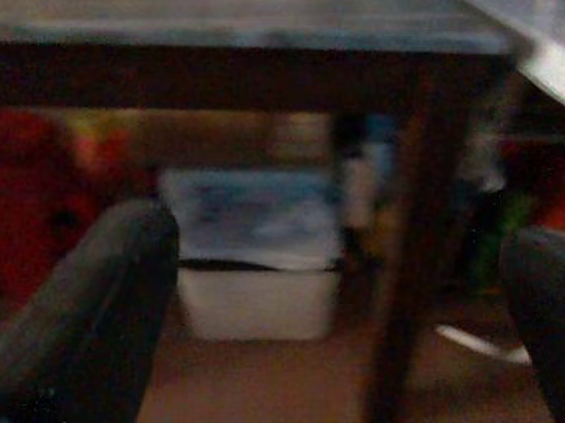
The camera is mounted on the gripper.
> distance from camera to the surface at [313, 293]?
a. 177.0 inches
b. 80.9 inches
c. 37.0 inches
c. 37.0 inches
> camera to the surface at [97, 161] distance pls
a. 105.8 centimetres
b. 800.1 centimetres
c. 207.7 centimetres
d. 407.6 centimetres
a. 105.8 centimetres
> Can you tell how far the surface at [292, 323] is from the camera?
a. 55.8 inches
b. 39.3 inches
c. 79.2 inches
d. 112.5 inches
b. 39.3 inches
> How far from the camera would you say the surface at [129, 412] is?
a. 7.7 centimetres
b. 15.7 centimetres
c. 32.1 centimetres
a. 7.7 centimetres
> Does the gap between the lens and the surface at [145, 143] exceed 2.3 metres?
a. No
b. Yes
a. No
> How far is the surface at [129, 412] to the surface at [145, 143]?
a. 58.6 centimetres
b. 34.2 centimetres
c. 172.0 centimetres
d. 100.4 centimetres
d. 100.4 centimetres
